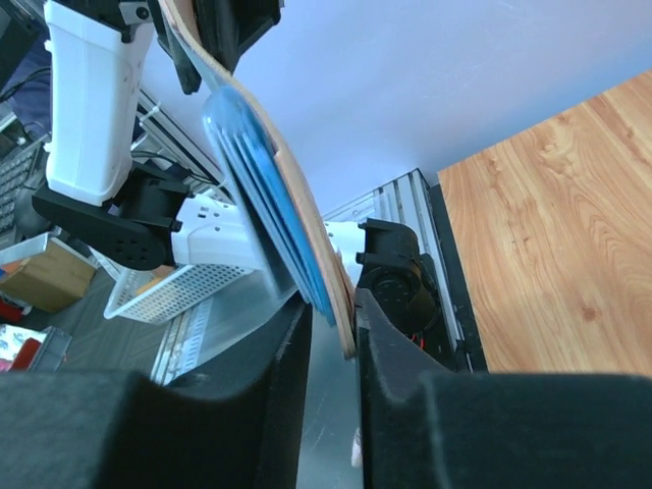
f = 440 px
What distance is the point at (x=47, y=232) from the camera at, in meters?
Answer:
0.490
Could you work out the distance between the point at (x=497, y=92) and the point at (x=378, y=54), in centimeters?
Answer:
19.6
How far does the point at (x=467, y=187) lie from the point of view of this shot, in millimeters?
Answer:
660
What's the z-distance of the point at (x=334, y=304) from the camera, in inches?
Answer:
4.9
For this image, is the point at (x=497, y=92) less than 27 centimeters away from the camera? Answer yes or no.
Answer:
No
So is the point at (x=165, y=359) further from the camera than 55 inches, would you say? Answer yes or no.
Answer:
No
